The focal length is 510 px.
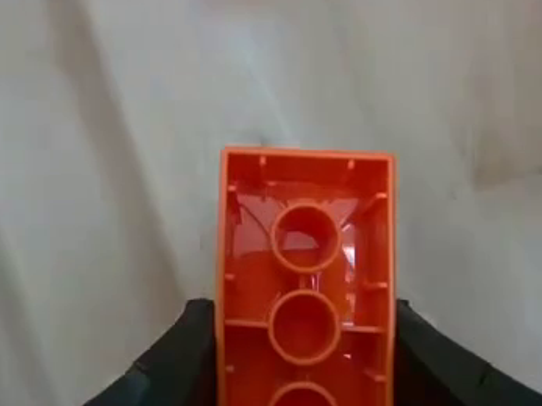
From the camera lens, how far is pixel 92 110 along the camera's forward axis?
0.488ft

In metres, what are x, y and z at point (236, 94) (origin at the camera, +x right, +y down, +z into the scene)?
(-0.010, -0.032, 0.153)

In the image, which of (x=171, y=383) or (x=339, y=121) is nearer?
(x=171, y=383)

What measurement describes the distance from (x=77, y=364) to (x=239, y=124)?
83 millimetres

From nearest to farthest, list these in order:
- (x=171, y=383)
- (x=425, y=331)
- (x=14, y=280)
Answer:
1. (x=171, y=383)
2. (x=425, y=331)
3. (x=14, y=280)

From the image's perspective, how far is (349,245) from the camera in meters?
0.096

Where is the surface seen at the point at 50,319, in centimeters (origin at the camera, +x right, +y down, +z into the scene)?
(-6.2, 3.3, 13.8)

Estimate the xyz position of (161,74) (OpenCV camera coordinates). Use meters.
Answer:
(-0.033, -0.038, 0.152)

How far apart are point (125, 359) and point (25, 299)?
0.033 metres

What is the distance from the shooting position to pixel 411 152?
0.506ft

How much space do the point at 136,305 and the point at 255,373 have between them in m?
0.064

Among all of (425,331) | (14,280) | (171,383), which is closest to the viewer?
(171,383)

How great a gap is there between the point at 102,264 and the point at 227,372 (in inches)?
2.72

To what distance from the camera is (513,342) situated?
147 millimetres

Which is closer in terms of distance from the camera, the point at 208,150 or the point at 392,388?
the point at 392,388

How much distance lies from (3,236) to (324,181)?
9.7 cm

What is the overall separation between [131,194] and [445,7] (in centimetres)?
11.3

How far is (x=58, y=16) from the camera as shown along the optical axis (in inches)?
6.02

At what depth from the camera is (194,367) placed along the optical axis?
72 mm

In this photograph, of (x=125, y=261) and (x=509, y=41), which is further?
(x=509, y=41)

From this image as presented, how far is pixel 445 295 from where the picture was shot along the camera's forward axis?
0.484ft

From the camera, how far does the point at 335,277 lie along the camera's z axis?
94 mm

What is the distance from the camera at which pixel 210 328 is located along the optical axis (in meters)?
0.089
